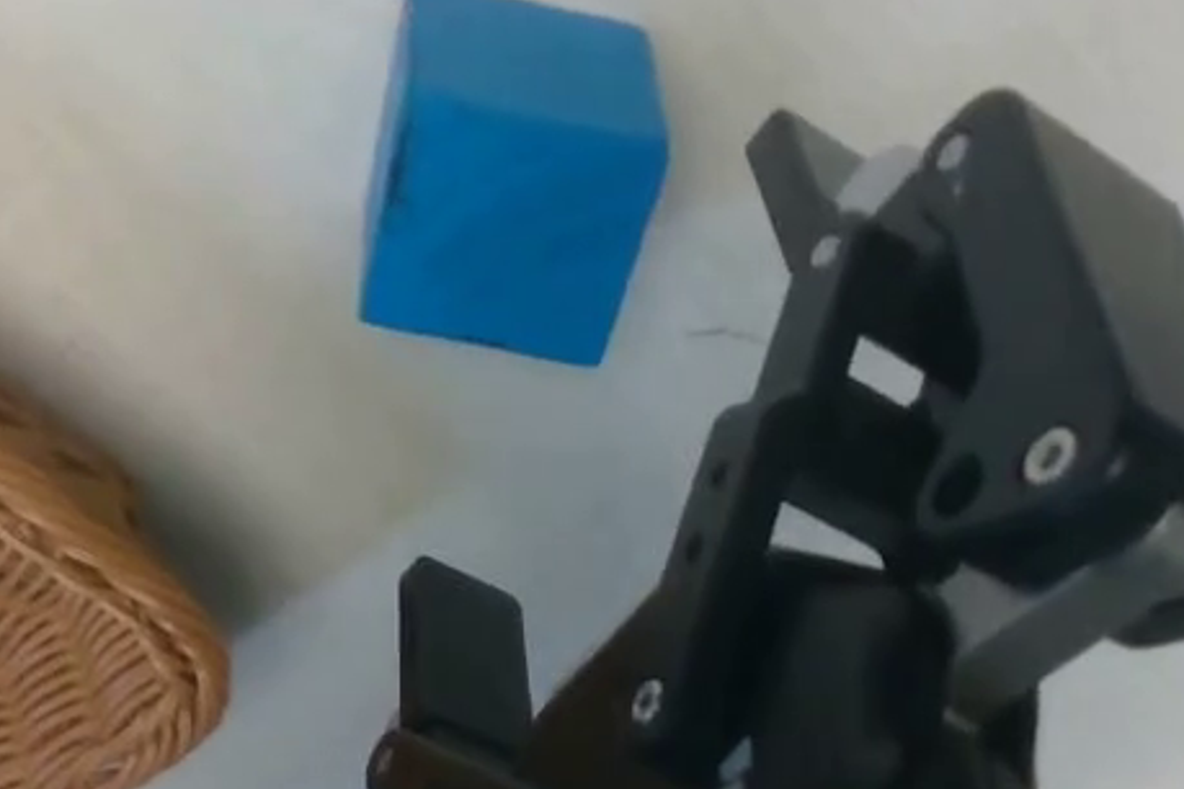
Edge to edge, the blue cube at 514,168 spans 5.1 centimeters.
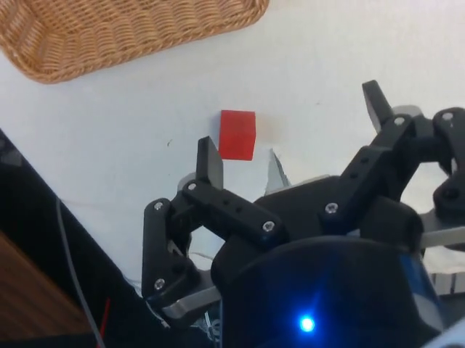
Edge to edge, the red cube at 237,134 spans 4.8 centimeters.
